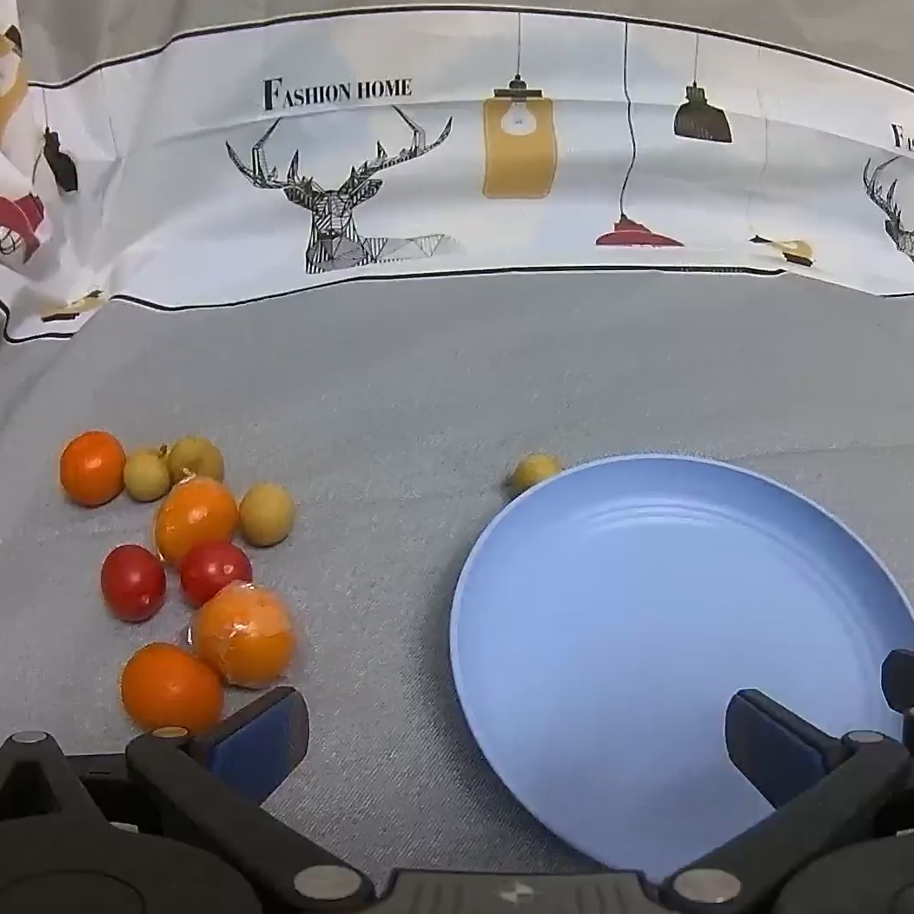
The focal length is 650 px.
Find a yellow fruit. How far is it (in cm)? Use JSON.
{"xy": [266, 508], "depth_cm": 27.1}
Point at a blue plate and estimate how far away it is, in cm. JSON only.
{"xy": [637, 590], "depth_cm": 27.5}
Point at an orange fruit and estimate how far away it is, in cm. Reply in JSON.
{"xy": [92, 461], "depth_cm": 26.9}
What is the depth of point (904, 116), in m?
0.51
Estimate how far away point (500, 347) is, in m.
0.39
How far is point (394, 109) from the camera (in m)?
0.46
